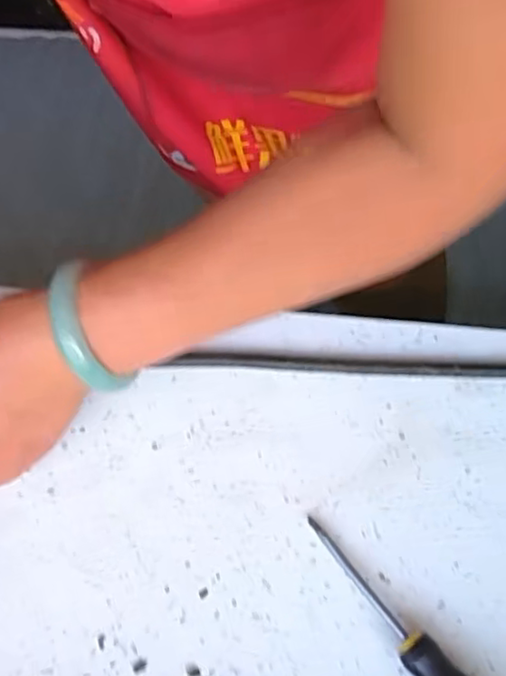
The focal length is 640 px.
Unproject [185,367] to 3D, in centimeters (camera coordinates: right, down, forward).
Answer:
(-3.9, 1.8, 37.6)

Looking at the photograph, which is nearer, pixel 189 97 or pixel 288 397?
pixel 288 397

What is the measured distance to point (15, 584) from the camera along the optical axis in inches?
13.51

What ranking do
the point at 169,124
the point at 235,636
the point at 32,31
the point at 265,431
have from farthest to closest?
the point at 32,31 → the point at 169,124 → the point at 265,431 → the point at 235,636

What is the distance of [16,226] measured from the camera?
4.882ft

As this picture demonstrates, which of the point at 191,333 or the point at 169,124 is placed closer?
the point at 191,333

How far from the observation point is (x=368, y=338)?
14.49 inches

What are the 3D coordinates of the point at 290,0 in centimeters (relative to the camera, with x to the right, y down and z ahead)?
(2.0, -17.3, 33.9)

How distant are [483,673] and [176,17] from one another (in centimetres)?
39.3

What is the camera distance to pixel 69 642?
1.070 feet

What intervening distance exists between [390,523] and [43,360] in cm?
19.0

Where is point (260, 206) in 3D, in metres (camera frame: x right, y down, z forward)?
(0.004, -0.054, 0.267)

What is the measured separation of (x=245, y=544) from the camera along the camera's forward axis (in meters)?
0.332

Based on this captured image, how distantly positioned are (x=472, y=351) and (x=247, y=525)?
16.1 cm

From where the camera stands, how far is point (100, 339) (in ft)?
0.974

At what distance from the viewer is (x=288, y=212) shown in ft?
0.865

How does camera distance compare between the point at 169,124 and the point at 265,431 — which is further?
the point at 169,124

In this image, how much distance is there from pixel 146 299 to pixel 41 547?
15.9cm

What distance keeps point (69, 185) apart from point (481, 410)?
4.298 ft

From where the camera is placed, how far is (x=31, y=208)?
1489 millimetres

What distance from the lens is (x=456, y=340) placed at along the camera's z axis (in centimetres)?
36.0

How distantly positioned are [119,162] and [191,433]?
3.944 feet

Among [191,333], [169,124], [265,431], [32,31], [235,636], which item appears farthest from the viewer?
[32,31]
